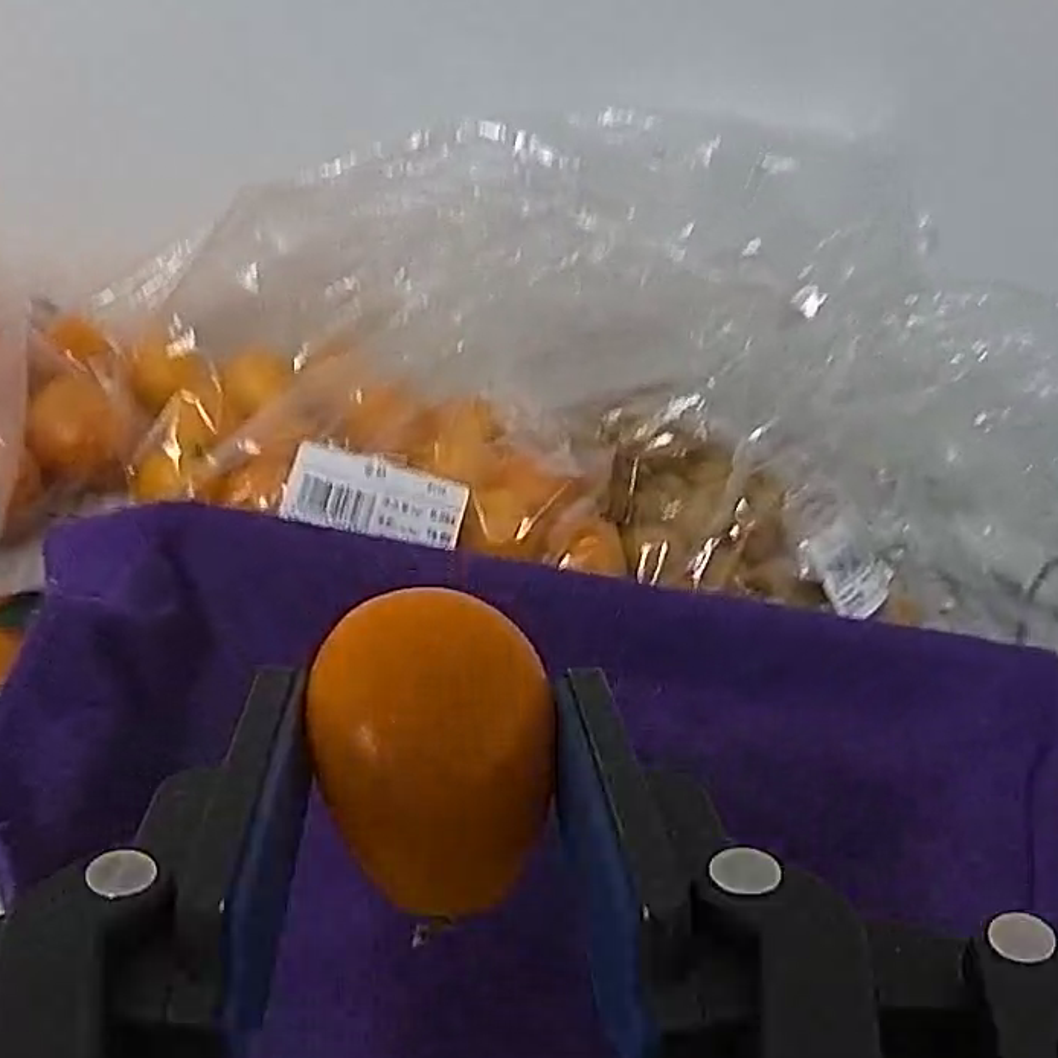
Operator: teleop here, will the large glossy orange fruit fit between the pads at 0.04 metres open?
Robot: Yes
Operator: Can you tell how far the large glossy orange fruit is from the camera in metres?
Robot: 0.102 metres
